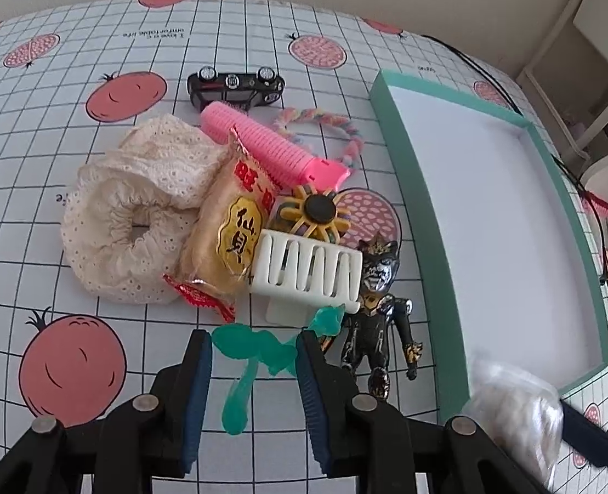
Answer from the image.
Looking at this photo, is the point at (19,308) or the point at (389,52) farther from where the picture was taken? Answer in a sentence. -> The point at (389,52) is further away.
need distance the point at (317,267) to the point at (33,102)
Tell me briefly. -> About 0.286 m, straight-line.
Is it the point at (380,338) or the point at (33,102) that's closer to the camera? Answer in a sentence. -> That would be the point at (380,338).
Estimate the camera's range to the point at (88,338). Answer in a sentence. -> I'd estimate 0.153 m.
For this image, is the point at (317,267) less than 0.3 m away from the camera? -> Yes.
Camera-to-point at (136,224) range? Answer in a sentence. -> It's 0.182 m away.
